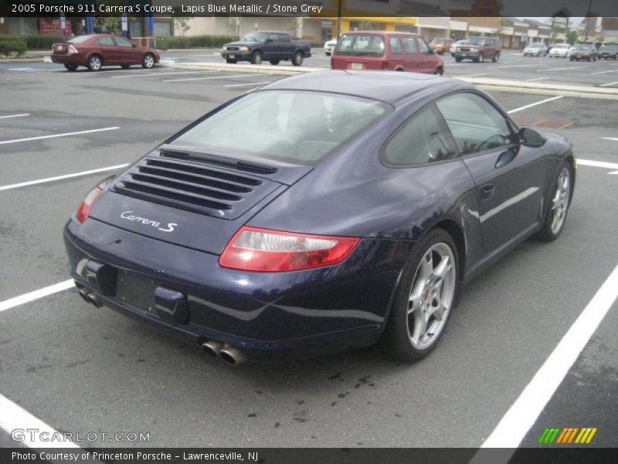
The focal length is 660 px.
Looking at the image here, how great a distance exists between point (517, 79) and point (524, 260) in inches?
903

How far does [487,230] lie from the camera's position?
13.0 feet

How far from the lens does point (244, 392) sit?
3.13 meters

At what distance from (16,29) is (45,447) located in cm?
5321

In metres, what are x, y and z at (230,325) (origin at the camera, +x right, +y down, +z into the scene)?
(-0.34, 0.40, 2.82)

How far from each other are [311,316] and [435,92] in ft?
5.87

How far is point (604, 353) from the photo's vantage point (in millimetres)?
3568

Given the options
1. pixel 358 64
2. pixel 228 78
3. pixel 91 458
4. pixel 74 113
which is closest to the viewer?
pixel 91 458

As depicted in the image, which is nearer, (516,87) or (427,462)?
(427,462)

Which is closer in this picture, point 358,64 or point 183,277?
point 183,277

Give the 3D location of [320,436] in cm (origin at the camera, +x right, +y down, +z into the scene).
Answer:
(5, 87, 280)

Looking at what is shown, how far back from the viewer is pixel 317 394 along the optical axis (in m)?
3.13

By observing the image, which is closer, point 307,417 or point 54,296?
point 307,417

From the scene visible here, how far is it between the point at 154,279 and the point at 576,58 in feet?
191

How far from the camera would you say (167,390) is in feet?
10.2

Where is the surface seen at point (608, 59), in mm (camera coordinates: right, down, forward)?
(27633, -15867, 60469)

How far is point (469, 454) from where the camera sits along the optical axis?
2.71 metres

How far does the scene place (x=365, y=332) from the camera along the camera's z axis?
305 centimetres

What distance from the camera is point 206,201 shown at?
312 centimetres

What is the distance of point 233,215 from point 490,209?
1.74 metres

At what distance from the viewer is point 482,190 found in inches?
152

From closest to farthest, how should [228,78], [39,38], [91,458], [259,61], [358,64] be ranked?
[91,458] < [358,64] < [228,78] < [259,61] < [39,38]

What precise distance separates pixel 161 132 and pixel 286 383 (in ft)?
27.8
